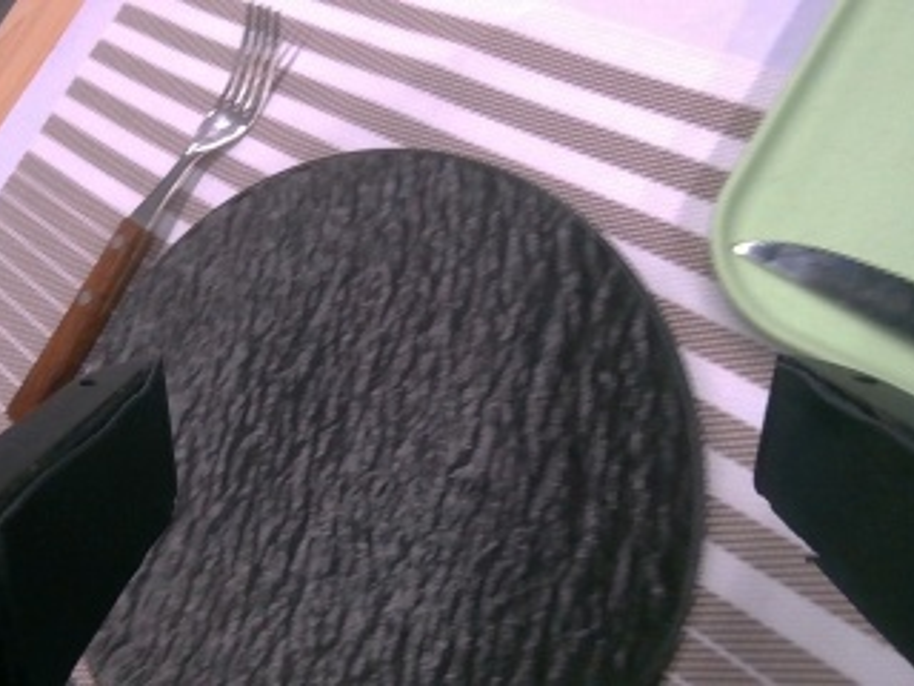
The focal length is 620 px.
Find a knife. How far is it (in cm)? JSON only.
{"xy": [892, 301], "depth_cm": 16.6}
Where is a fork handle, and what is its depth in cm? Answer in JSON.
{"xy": [87, 318], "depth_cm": 25.3}
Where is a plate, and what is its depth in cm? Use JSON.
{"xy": [435, 533], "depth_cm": 18.6}
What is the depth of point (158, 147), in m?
0.280
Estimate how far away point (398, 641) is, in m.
0.179
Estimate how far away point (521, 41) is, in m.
0.230
